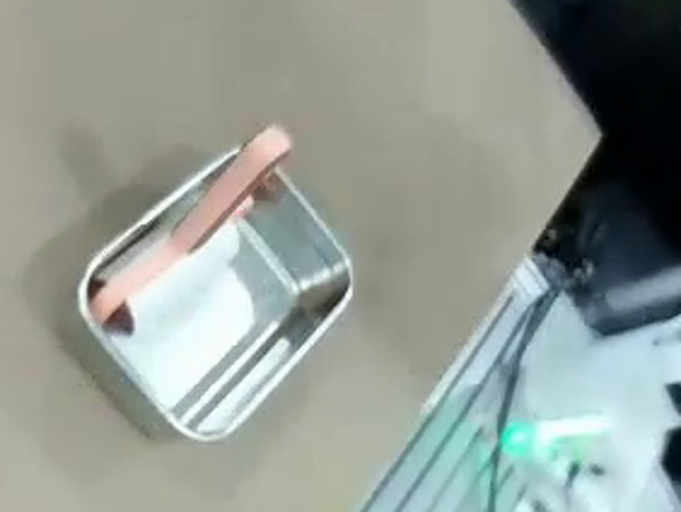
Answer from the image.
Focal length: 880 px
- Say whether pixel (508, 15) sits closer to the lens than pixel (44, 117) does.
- No
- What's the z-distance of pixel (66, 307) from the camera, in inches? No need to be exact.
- 20 inches
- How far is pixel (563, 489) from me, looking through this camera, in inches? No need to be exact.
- 37 inches
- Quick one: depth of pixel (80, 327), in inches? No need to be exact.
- 19 inches
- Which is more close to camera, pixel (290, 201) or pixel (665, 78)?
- Pixel (290, 201)
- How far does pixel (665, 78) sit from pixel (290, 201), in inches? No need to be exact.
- 58 inches
